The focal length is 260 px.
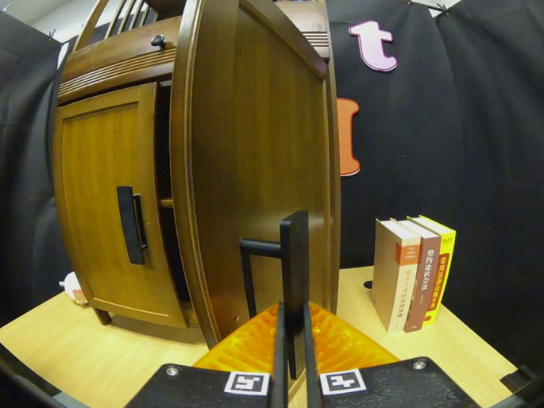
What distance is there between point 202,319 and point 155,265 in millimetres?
335

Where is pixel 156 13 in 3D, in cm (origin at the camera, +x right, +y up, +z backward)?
(-51.1, 87.1, -67.5)

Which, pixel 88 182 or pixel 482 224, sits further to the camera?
pixel 482 224

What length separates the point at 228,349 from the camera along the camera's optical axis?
3.74 inches

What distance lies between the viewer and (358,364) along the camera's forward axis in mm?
75

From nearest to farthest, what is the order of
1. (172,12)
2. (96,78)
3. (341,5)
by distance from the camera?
(96,78)
(172,12)
(341,5)

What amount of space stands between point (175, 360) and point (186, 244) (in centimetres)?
50.6

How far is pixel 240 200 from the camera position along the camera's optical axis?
17.3cm

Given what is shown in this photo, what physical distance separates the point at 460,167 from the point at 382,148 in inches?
14.94

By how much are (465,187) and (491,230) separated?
0.249 m

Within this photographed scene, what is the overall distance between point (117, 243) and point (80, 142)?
0.239 metres

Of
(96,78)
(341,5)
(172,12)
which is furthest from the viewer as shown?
(341,5)

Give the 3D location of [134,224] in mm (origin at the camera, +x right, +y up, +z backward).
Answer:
(-229, -42, -379)

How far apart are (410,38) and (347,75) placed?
434 millimetres

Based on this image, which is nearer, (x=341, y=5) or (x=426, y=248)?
(x=426, y=248)

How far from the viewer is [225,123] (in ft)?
0.494

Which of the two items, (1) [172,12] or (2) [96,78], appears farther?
(1) [172,12]

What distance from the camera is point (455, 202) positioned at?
87.1cm

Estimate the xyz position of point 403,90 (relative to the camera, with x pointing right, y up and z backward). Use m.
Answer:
(0.532, 0.515, -0.834)

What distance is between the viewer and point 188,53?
11.8 cm

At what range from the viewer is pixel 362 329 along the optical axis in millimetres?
552

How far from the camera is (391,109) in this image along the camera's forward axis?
2.796 ft

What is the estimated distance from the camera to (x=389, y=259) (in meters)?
0.531
